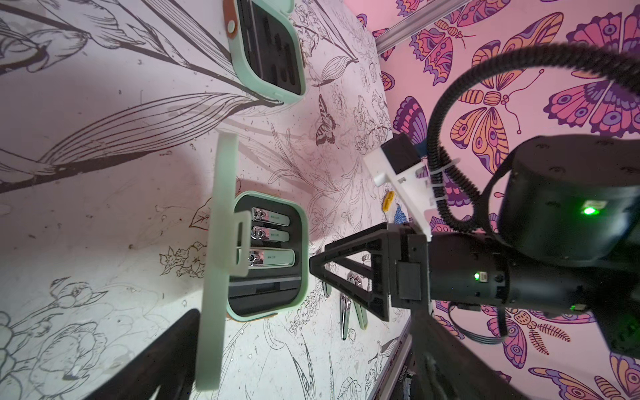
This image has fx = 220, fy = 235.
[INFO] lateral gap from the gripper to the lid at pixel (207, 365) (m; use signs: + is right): -0.031
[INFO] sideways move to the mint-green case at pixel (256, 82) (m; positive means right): -0.057
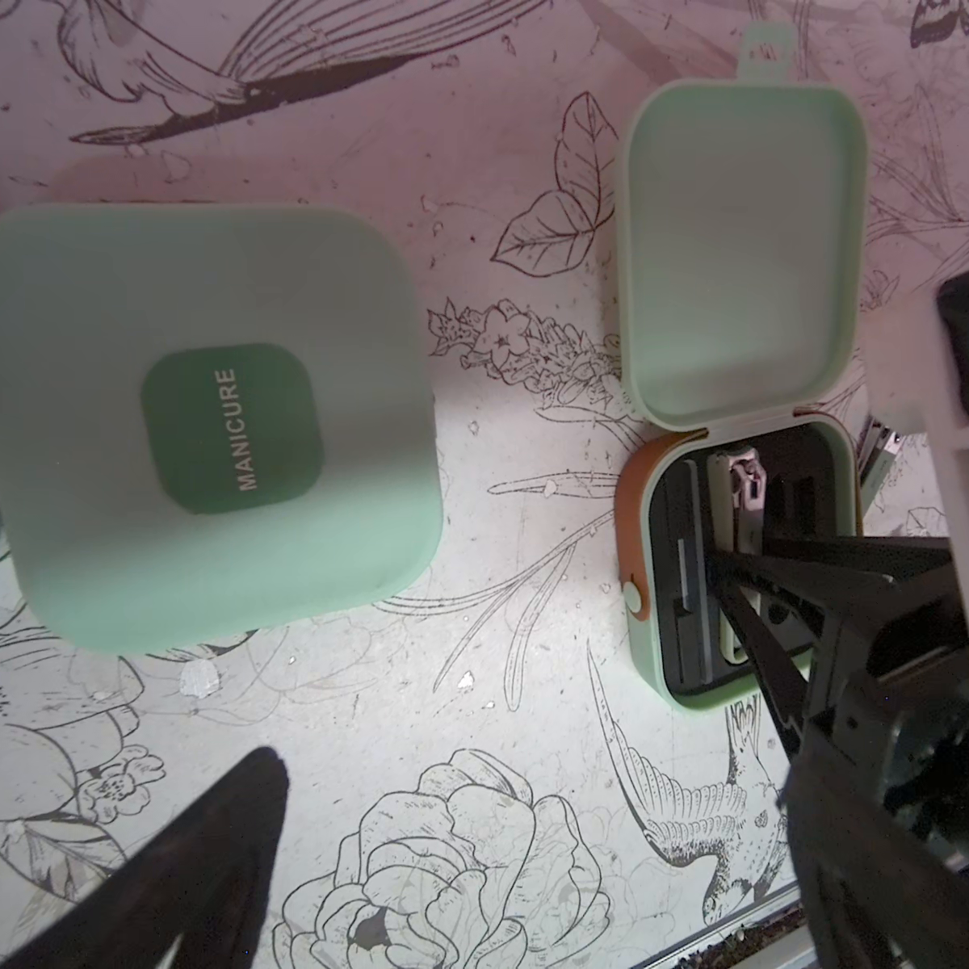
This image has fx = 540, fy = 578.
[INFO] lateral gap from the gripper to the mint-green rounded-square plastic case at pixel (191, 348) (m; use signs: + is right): -0.089
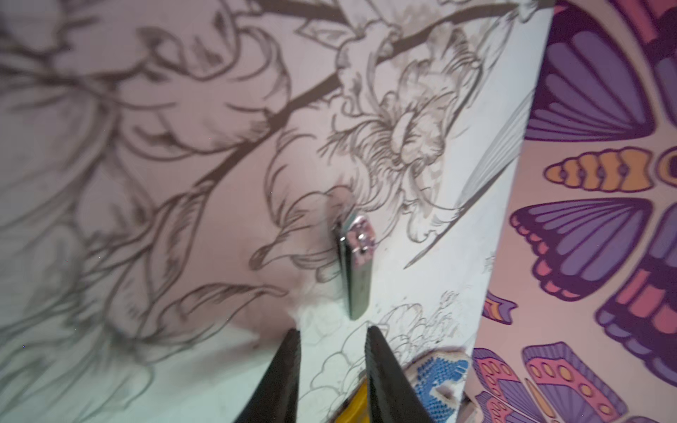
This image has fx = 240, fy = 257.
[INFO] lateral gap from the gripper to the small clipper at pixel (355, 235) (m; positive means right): 0.008
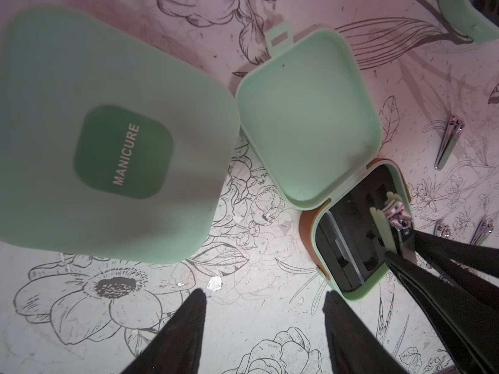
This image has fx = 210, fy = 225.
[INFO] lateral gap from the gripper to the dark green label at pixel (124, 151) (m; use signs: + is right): -0.073
